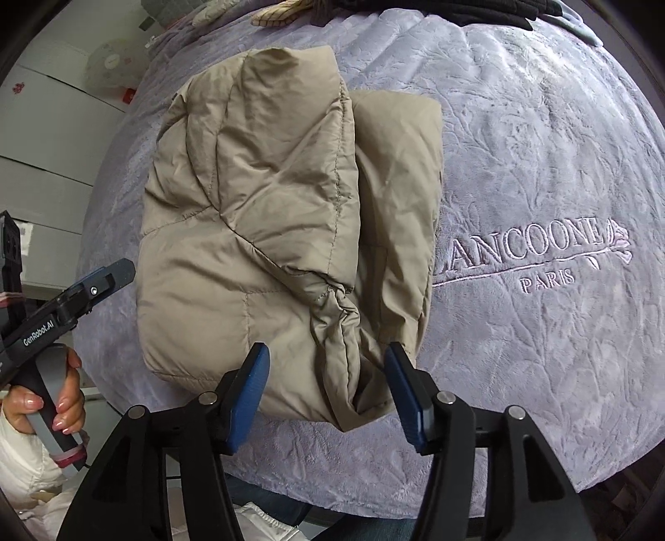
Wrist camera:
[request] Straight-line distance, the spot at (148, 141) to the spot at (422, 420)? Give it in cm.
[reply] 80.3 cm
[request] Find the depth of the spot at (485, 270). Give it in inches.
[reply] 7.0 in
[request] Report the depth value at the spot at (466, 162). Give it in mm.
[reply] 188 mm
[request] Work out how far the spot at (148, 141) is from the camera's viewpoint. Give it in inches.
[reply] 19.6 in
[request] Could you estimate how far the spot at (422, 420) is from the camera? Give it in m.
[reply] 0.068 m
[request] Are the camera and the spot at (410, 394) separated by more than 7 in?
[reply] nope
